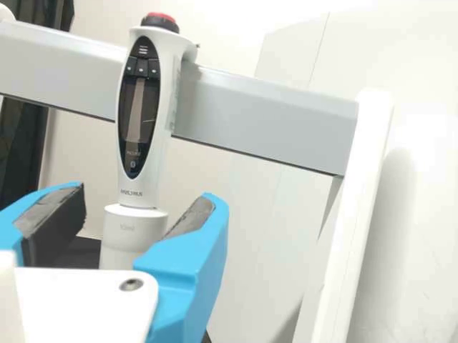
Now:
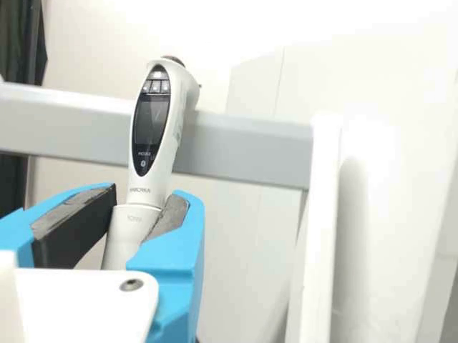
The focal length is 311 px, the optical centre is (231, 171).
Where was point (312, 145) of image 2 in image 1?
[354, 125]
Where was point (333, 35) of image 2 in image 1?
[392, 0]
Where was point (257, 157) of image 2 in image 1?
[288, 133]
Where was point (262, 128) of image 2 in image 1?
[297, 99]
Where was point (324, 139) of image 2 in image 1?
[370, 120]
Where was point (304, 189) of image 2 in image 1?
[338, 176]
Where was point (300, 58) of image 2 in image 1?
[347, 26]
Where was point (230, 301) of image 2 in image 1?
[236, 283]
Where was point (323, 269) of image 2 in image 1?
[349, 269]
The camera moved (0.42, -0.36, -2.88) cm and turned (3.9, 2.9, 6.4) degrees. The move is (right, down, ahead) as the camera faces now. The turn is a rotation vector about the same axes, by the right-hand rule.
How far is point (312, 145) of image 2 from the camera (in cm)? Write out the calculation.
In image 1: (354, 125)
Lens distortion: small
Corrected for the turn = (354, 125) rotated by (-3.9, -2.9, -6.4) degrees = (331, 135)
Shift in x = 331 - 312 = 19 px
Pixels from centre = 331 - 231 = 100 px
Depth = (focal length * move right - pixels from centre * move ahead) / shift = (311 * 0.42 - 100 * (-2.88)) / 19 = (130.62 - (-288)) / 19 = 418.62 / 19 = 22.0 cm
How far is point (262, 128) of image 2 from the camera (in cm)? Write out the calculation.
In image 1: (297, 99)
Lens distortion: small
Corrected for the turn = (297, 99) rotated by (-3.9, -2.9, -6.4) degrees = (273, 116)
Shift in y = 116 - 128 = -12 px
Pixels from centre = 116 - 171 = -55 px
Depth = (focal length * move down - pixels from centre * move ahead) / shift = (311 * (-0.36) - (-55) * (-2.88)) / (-12) = (-111.96 - 158.4) / (-12) = -270.36 / (-12) = 22.5 cm
